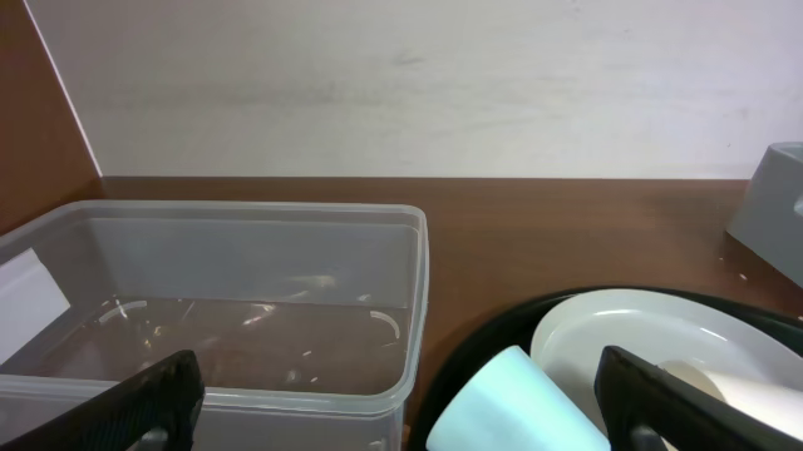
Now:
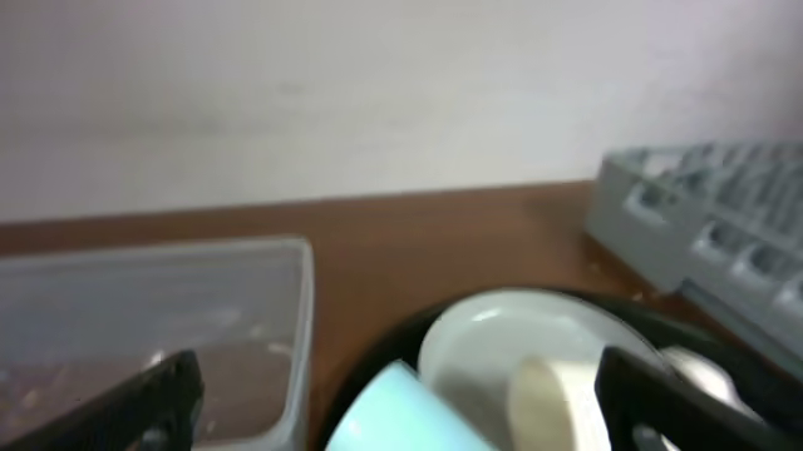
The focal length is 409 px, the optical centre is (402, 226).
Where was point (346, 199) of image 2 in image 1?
[451, 180]
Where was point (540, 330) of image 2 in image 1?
[670, 338]
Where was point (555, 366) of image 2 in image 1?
[712, 377]
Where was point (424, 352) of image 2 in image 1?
[535, 342]
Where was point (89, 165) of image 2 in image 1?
[219, 131]
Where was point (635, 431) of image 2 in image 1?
on the gripper
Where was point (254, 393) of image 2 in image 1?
[355, 357]
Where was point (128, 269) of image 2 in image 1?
[252, 222]
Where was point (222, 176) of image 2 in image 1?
[333, 147]
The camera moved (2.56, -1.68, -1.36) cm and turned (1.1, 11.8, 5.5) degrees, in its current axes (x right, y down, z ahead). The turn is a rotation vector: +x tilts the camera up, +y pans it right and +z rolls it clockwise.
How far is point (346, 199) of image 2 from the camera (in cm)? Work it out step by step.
In image 1: (451, 180)
Lens distortion: small
Corrected for the turn = (451, 180) rotated by (-1.1, -11.8, -5.5) degrees = (362, 188)
Shift in x = 362 - 346 = 16 px
Pixels from centre = 362 - 402 = -40 px
Depth = (focal length * move right - pixels from centre * move ahead) / shift = (409 * 2.56 - (-40) * (-1.36)) / 16 = (1047.04 - 54.4) / 16 = 992.64 / 16 = 62.0 cm
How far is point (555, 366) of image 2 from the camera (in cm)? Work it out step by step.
In image 1: (712, 377)
Lens distortion: small
Corrected for the turn = (712, 377) rotated by (-1.1, -11.8, -5.5) degrees = (609, 344)
Shift in x = 609 - 555 = 54 px
Pixels from centre = 609 - 402 = 207 px
Depth = (focal length * move right - pixels from centre * move ahead) / shift = (409 * 2.56 - 207 * (-1.36)) / 54 = (1047.04 - (-281.52)) / 54 = 1328.56 / 54 = 24.6 cm
